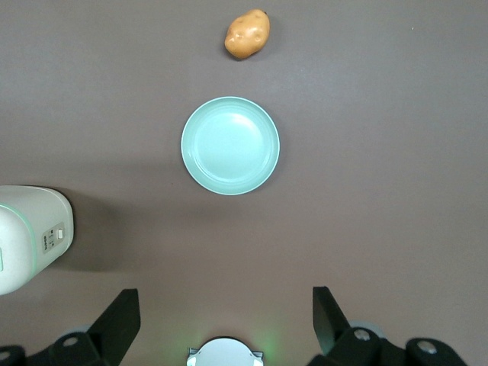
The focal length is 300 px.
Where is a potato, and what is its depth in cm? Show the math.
Location: (247, 34)
Endpoints: (225, 47), (269, 22)
Size in the image = √((269 − 225)² + (47 − 22)²) = 51 px
True size ≈ 9.2 cm
Distance = focal length × true size / size in the image = 300 × 9.2 / 51 = 54.1 cm
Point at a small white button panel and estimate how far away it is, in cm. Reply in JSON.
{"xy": [55, 237], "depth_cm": 57.2}
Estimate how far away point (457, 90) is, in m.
0.596
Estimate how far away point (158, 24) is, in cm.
56.9
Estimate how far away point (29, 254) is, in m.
0.498
